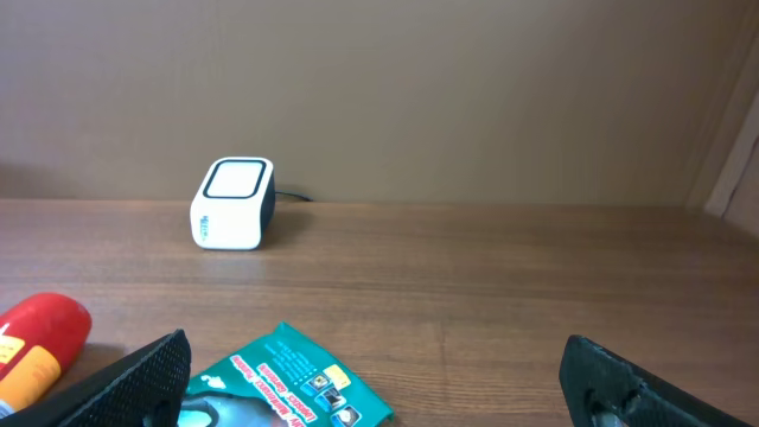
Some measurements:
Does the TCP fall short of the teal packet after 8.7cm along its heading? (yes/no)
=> yes
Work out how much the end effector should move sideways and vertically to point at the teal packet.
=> left by 7.1cm, down by 16.2cm
